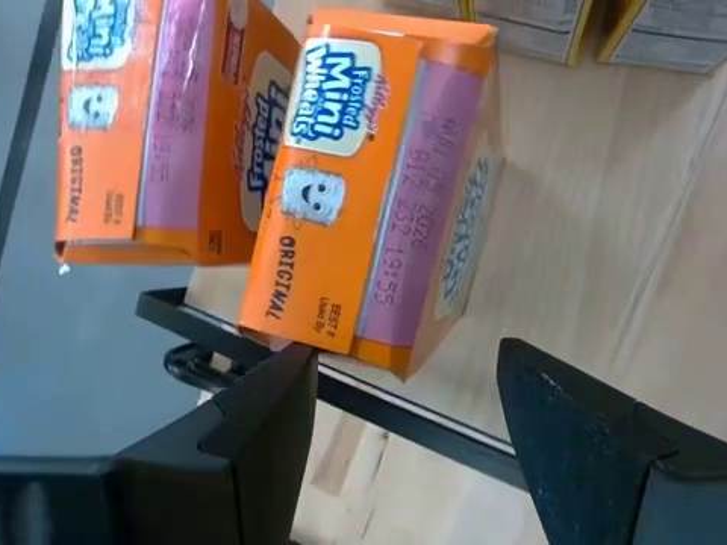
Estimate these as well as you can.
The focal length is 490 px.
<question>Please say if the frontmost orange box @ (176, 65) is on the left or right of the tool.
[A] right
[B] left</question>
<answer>[B]</answer>
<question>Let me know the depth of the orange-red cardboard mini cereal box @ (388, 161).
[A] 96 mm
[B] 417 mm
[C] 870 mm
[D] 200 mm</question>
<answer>[A]</answer>
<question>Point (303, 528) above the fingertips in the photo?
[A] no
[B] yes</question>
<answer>[A]</answer>
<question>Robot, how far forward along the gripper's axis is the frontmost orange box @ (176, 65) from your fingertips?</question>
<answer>22 mm</answer>
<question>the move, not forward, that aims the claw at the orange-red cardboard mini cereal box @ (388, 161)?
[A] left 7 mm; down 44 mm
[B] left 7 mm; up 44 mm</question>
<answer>[B]</answer>
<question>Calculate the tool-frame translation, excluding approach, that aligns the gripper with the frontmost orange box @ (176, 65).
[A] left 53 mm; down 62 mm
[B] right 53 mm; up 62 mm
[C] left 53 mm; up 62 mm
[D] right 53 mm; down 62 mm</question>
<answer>[C]</answer>
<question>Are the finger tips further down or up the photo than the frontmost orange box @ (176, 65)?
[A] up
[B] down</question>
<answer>[B]</answer>
